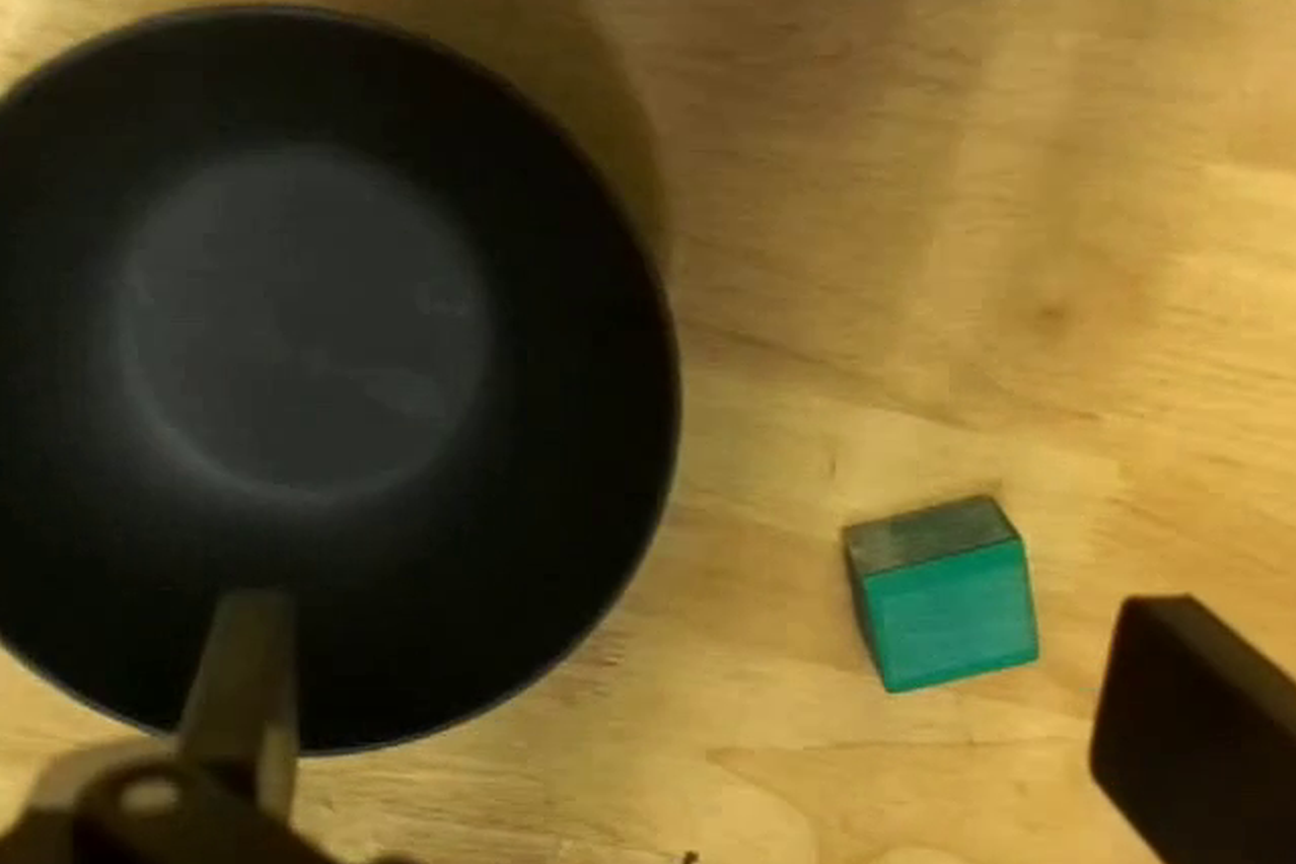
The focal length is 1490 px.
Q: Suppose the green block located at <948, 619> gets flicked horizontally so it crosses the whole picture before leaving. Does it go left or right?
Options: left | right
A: left
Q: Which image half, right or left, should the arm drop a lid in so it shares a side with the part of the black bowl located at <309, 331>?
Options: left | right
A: left
